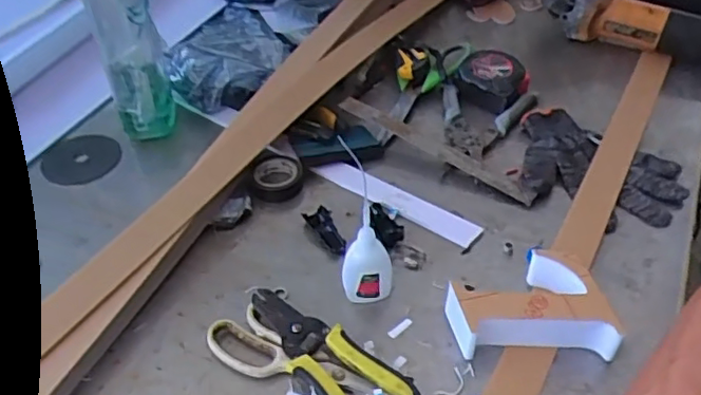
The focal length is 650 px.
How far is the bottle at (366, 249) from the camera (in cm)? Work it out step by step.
Edges: (345, 142), (351, 302)
Real size ≈ 14.2 cm
Size in pixels = √((351 − 345)² + (302 − 142)²) = 160 px
Depth = focal length × real size ÷ size in pixels = 650 × 14.2 ÷ 160 = 57.7 cm
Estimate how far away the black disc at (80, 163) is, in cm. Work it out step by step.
Edges: (42, 173), (120, 147)
Real size ≈ 9.7 cm
Size in pixels = √((120 − 42)² + (173 − 147)²) = 82 px
Depth = focal length × real size ÷ size in pixels = 650 × 9.7 ÷ 82 = 76.9 cm
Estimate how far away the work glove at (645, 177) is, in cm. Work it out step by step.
Edges: (521, 121), (686, 198)
Real size ≈ 20.0 cm
Size in pixels = √((686 − 521)² + (198 − 121)²) = 182 px
Depth = focal length × real size ÷ size in pixels = 650 × 20.0 ÷ 182 = 71.4 cm
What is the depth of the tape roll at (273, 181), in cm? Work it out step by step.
Edges: (250, 179), (303, 179)
Real size ≈ 5.9 cm
Size in pixels = 303 − 250 = 53 px
Depth = focal length × real size ÷ size in pixels = 650 × 5.9 ÷ 53 = 72.4 cm
